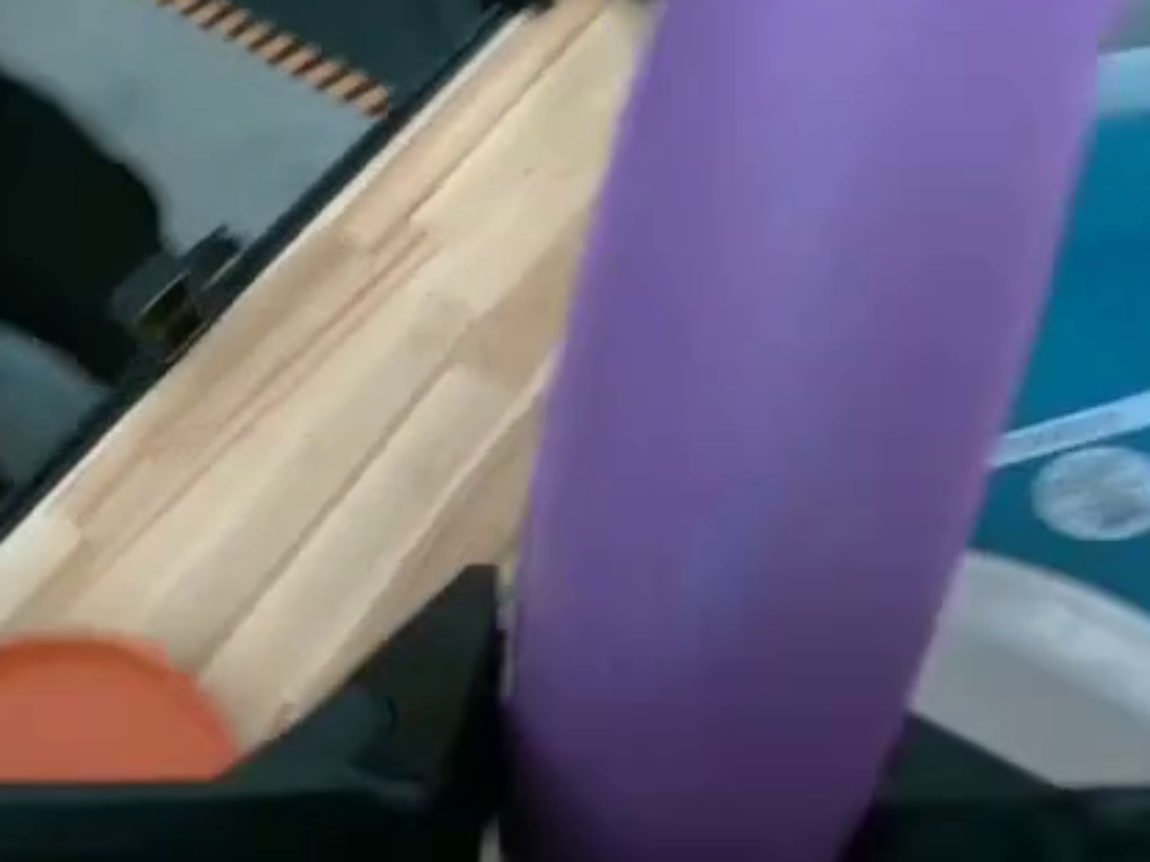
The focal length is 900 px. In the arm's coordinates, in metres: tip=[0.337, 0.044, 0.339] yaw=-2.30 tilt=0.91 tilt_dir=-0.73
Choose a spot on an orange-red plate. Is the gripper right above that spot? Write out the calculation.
Orange-red plate: pixel (54, 708)
Going straight down, the gripper lands at: (567, 597)
Gap right in the picture ≈ -0.220 m
Gap up in the picture ≈ 0.076 m (measured parallel to the ground, though from here the point appears below the landing spot)
Picture right, in the arm's axes = (cos(yaw), sin(yaw)) = (cos(-2.30), sin(-2.30)) = (-0.666, -0.746)
Picture up, in the arm's axes = (-sin(yaw), cos(yaw)) = (0.746, -0.666)
Move = gap right * picture right + gap up * picture up = -0.220 * (-0.666, -0.746) + 0.076 * (0.746, -0.666) = (0.203, 0.114) m
New position = tip + move = (0.337, 0.044) + (0.203, 0.114) = (0.540, 0.158) m
Distance to move = sqrt(0.203^2 + 0.114^2) = 0.233 m
Lined up (within 0.02 m)? 0.233 >= 0.02, so no
